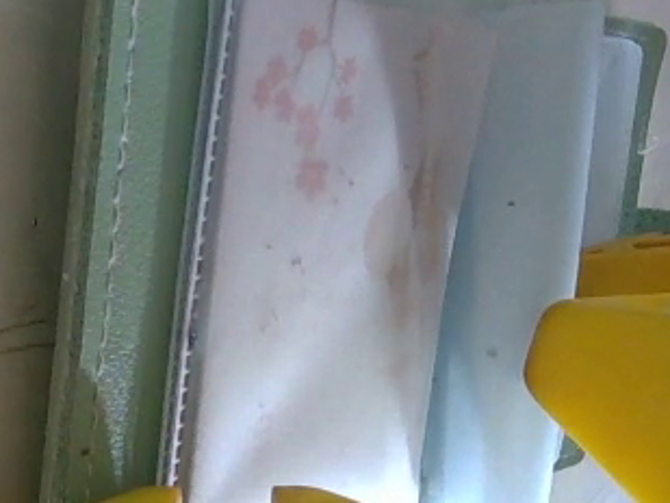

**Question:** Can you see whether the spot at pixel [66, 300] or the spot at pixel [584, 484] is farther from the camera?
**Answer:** spot at pixel [584, 484]

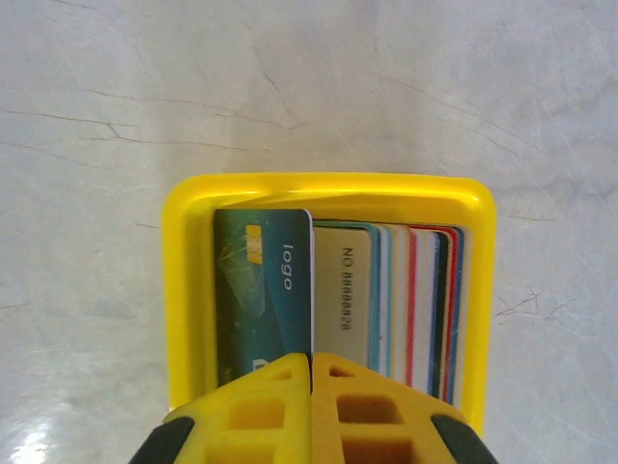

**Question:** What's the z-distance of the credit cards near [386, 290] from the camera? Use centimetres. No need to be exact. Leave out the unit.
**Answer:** 12

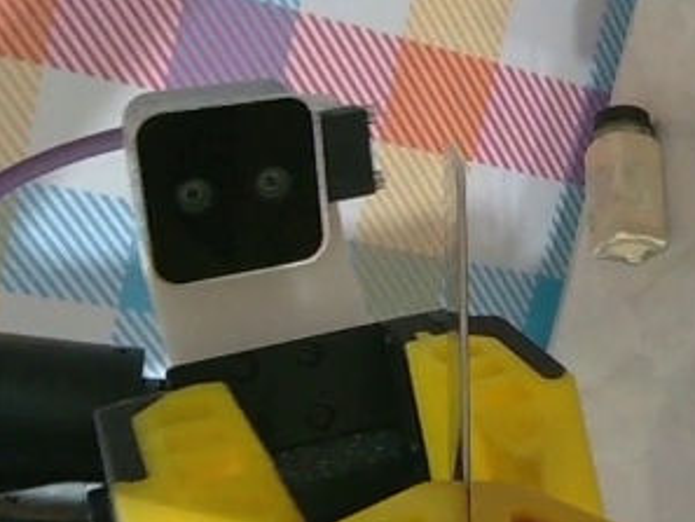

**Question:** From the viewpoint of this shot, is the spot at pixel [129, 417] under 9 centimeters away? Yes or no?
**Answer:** No.

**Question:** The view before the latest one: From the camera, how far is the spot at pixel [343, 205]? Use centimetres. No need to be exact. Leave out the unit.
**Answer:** 13

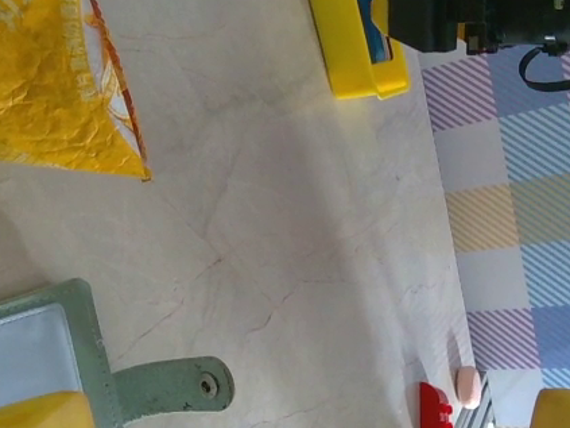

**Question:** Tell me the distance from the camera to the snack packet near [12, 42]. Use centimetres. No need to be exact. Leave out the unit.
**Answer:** 14

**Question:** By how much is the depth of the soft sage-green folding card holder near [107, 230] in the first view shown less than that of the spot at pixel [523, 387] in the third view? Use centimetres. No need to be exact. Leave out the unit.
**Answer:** 10

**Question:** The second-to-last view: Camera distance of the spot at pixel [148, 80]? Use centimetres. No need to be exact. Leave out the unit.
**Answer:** 72

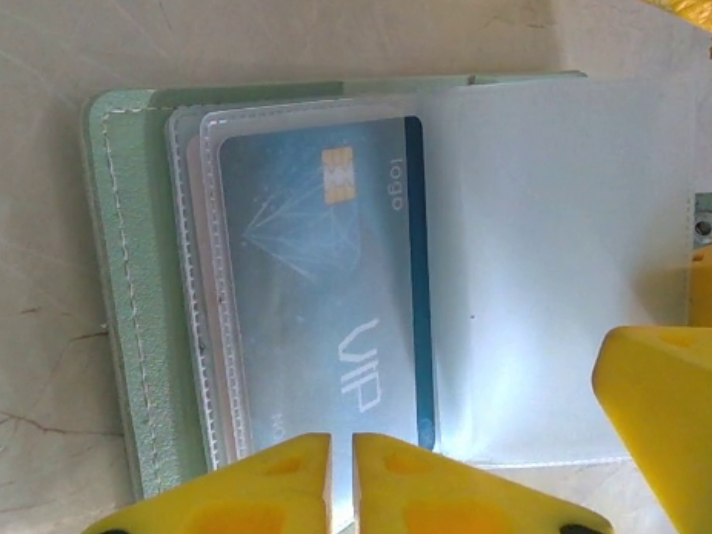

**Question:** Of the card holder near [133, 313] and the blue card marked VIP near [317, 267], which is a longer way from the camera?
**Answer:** blue card marked VIP

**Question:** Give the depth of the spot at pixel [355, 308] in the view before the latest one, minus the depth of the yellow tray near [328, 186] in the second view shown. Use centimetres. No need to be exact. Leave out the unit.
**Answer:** 28

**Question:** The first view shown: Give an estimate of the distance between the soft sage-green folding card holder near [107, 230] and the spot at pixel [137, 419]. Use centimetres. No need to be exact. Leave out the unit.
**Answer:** 2

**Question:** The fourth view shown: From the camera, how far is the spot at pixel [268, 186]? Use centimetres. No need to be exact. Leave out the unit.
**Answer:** 33

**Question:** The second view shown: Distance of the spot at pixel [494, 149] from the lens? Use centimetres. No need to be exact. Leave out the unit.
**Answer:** 16

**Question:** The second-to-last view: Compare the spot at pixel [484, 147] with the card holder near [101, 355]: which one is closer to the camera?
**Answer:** card holder near [101, 355]

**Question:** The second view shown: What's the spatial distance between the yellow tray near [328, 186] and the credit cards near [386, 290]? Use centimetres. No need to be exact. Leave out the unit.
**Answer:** 4

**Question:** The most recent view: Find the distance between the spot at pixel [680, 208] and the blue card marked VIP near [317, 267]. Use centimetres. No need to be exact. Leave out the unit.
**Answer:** 8

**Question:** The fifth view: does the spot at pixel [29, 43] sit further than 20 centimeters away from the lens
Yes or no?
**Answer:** No.

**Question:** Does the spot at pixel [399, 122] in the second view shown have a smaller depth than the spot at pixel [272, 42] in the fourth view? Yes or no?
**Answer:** Yes.

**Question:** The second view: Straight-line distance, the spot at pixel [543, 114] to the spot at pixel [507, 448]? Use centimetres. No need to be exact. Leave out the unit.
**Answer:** 15

